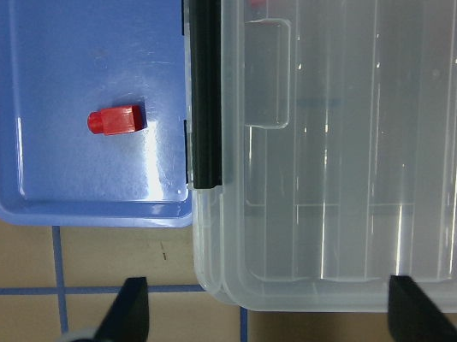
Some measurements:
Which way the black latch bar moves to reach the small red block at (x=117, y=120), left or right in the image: left.
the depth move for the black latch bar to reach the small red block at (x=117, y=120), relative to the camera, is farther
